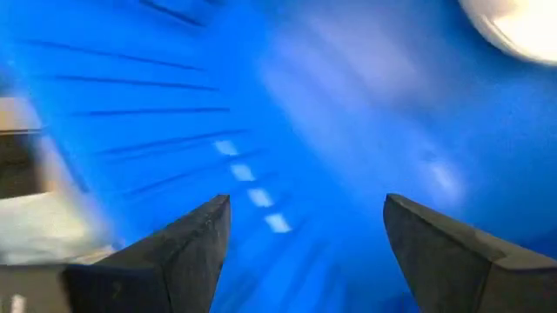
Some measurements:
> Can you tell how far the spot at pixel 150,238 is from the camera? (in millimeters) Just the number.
69
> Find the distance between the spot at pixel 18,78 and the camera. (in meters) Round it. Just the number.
0.13
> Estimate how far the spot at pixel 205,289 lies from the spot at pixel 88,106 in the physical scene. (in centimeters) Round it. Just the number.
12
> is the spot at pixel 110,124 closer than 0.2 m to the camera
Yes.
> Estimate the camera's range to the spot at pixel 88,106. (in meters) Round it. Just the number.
0.14
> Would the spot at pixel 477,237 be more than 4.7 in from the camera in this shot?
No.
